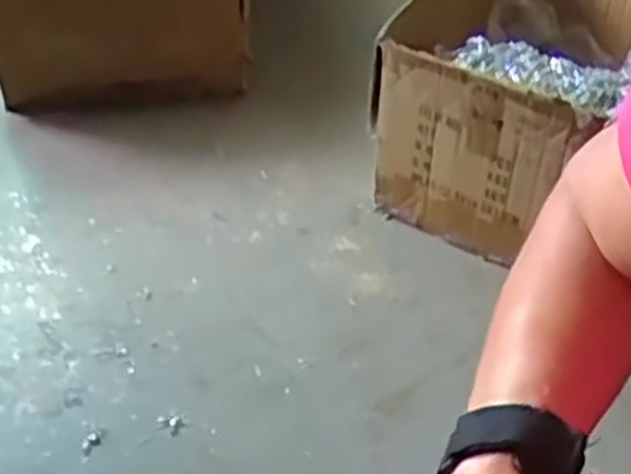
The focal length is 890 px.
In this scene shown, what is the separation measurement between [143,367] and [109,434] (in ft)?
0.41

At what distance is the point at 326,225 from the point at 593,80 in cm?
57.7

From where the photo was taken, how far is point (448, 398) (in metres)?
1.26

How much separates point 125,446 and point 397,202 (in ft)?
2.00

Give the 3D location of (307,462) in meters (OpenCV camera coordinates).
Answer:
(-0.011, 0.308, 1.216)

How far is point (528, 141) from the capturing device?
1.28 metres

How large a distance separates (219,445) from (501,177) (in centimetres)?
57.8

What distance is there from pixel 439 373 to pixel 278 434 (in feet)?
0.83

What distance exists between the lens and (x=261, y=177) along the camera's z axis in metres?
1.77

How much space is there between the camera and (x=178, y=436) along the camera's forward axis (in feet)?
4.07

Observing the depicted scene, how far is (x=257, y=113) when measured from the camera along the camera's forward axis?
6.699 ft

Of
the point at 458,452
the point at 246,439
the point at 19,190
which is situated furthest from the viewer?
the point at 19,190

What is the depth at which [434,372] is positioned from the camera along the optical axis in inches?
51.47

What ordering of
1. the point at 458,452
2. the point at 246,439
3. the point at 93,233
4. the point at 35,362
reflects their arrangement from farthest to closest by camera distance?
the point at 93,233 > the point at 35,362 > the point at 246,439 > the point at 458,452

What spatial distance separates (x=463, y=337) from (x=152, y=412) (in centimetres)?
47.1

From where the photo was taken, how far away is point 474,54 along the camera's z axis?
4.551ft

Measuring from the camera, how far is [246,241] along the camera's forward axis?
159.7 centimetres

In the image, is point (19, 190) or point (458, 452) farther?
point (19, 190)

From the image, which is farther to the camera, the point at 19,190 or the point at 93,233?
the point at 19,190

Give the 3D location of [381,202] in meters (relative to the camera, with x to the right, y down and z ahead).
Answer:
(0.116, -0.060, 1.561)

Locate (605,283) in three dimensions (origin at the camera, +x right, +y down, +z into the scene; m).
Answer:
(0.128, 0.020, 0.385)

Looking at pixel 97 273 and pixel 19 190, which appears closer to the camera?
pixel 97 273

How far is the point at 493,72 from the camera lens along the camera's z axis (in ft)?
4.46
